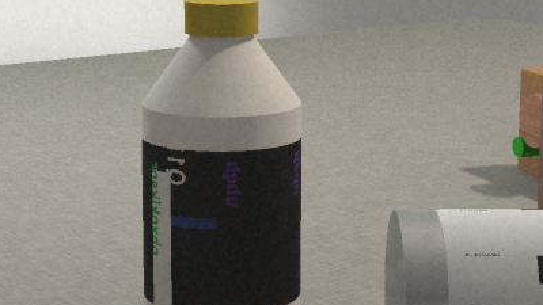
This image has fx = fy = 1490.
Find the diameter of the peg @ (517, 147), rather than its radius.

around 13 mm

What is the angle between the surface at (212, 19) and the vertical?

around 0°

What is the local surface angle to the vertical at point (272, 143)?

around 1°

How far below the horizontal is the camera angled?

around 12°

